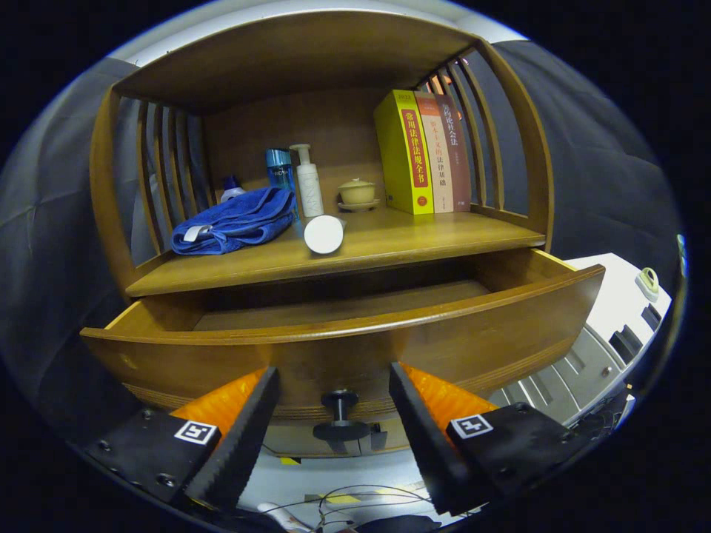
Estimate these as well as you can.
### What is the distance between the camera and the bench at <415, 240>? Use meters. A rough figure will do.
The bench at <415, 240> sits about 0.27 m away.

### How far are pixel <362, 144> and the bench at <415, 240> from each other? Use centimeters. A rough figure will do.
Around 38 cm.

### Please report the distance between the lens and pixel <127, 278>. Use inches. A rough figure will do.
Roughly 9 in.

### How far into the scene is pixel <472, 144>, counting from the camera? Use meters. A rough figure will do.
0.34 m.

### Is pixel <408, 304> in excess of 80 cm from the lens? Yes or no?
no

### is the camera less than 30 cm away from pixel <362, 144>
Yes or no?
no

